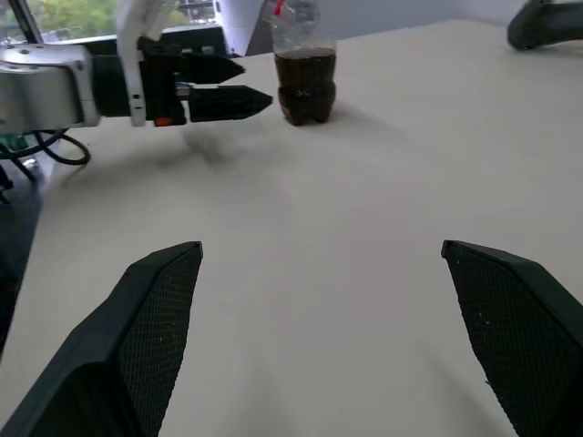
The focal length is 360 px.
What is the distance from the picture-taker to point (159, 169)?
31.6 cm

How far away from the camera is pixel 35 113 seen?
267mm

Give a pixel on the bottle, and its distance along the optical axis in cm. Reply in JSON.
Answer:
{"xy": [304, 84], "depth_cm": 34.9}

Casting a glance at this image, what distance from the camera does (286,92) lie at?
1.191 ft

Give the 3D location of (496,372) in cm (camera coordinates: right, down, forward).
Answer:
(4.6, 3.4, 7.8)

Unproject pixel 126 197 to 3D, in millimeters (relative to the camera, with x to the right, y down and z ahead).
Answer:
(-127, -16, 286)

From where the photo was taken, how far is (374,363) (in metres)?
0.152

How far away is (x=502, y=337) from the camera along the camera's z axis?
76 millimetres

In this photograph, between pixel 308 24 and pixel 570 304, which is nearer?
pixel 570 304

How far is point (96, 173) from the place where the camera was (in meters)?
0.323

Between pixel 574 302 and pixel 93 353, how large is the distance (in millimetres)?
84

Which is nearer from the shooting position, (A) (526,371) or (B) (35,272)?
(A) (526,371)

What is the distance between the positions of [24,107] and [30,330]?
0.167m

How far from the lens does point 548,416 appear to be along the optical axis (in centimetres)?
6.3

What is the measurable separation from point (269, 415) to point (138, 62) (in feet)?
0.849

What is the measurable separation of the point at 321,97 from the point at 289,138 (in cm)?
5.6

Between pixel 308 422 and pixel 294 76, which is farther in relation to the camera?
pixel 294 76

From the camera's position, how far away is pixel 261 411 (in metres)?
0.140
